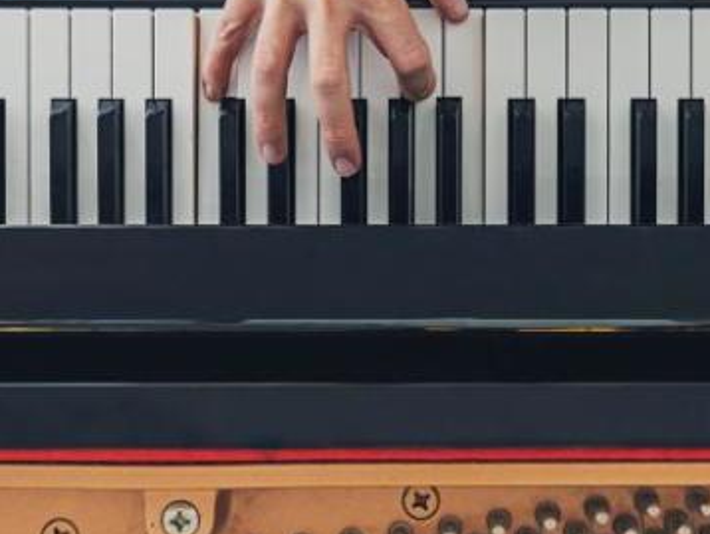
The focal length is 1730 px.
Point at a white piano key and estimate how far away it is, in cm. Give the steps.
Location: (671, 96)
Endpoints: (671, 6), (673, 221)
Apparent size = sqrt((673 - 671)^2 + (221 - 6)^2) = 215 px
Real size: about 11.9 cm
Distance from the camera = focal length * real size / apparent size = 1730 * 11.9 / 215 = 95.8 cm
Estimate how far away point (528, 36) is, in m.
0.965
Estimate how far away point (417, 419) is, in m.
0.848
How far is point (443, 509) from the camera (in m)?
0.955
